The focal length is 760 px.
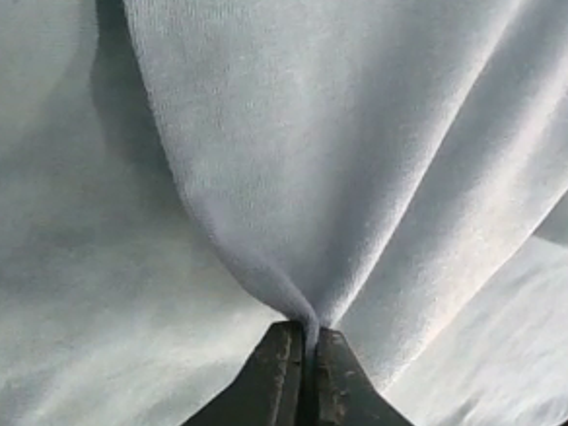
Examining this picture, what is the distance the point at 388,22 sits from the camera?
18.1cm

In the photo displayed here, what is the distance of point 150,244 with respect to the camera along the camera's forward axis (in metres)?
0.174

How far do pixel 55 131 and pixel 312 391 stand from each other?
74mm

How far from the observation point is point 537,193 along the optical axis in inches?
8.74

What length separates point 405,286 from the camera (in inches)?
7.59

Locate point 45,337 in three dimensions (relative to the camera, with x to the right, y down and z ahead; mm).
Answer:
(-52, 27, 167)

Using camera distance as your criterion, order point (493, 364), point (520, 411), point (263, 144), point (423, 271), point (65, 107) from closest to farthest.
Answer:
point (65, 107) → point (263, 144) → point (423, 271) → point (493, 364) → point (520, 411)

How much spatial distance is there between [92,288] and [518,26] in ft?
0.431

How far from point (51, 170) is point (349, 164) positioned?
6.8cm

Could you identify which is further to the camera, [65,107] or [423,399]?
[423,399]

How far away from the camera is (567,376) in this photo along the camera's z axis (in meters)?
0.408

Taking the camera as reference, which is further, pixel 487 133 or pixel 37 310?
pixel 487 133

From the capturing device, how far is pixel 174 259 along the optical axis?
181mm

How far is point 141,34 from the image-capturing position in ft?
0.470

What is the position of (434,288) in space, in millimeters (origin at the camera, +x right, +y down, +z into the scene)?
(40, 20, 199)

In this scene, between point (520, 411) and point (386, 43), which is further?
point (520, 411)

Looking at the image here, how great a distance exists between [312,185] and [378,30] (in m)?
0.040

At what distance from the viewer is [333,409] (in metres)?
0.097

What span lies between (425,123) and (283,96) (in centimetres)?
3.8

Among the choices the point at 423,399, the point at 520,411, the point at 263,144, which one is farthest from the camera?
the point at 520,411

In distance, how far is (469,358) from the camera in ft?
1.030

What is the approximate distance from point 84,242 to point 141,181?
0.057ft

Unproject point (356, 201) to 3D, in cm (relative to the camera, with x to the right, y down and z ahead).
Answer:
(1.7, -0.3, 17.8)
